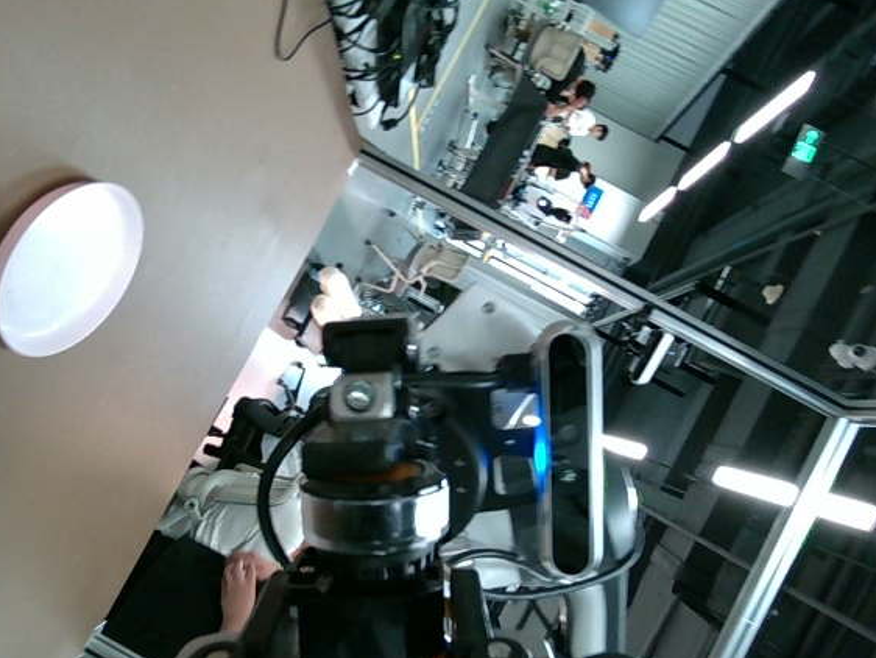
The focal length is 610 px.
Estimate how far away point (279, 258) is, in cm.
116.8
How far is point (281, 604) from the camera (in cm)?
14.0
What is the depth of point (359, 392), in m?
0.16
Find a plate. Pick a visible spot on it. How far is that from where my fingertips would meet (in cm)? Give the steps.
Where the fingertips would meet: at (375, 603), depth: about 16.4 cm
Plate: at (67, 258), depth: about 57.3 cm
Forward = object depth - fingertip depth = 57.3 - 16.4 = 40.9 cm
Right of the fingertips: about -32.0 cm
Down from the fingertips: about -17.4 cm
Straight-line distance = sqrt(forward^2 + right^2 + down^2) = sqrt(40.9^2 + (-32.0)^2 + (-17.4)^2) = 54.8 cm
